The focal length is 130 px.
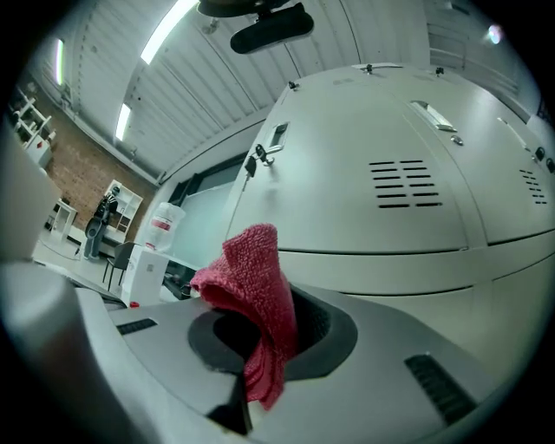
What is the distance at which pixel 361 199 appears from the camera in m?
0.110

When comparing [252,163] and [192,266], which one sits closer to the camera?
[252,163]

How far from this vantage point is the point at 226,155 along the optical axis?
6.579ft

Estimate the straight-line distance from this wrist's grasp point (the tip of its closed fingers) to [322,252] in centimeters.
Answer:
5.1

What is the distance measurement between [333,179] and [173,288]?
2019 mm

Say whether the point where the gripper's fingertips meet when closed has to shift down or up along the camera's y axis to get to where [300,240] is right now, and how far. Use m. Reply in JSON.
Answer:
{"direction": "up", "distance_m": 0.034}

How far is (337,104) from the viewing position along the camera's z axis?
206 mm

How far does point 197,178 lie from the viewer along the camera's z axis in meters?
2.491

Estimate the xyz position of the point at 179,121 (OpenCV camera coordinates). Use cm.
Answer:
(-171.2, -169.5, 161.7)

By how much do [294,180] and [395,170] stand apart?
0.115 m

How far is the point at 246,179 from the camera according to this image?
0.208m

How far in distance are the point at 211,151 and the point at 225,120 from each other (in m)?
0.594

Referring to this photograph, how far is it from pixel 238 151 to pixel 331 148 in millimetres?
2128

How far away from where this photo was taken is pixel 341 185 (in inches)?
4.99

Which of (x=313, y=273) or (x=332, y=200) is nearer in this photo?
(x=313, y=273)

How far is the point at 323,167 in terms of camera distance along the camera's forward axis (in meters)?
0.147

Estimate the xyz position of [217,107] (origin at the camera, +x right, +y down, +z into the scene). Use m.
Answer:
(-0.891, -1.637, 1.464)

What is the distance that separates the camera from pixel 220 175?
2119 millimetres

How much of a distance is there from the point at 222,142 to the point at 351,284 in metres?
2.359

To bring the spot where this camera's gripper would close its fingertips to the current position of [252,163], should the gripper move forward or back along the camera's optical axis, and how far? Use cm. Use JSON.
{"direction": "forward", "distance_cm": 5.2}

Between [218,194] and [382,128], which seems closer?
[382,128]

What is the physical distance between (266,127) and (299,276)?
32.4 centimetres

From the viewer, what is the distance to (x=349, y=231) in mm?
104

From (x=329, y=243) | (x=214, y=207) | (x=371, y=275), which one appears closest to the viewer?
(x=371, y=275)

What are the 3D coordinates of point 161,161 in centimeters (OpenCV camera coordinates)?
(-299.4, -149.6, 254.1)

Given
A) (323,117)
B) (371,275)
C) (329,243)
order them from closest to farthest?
1. (371,275)
2. (329,243)
3. (323,117)

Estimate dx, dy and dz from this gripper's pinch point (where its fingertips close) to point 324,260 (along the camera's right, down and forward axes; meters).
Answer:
(0.046, -0.019, -0.004)
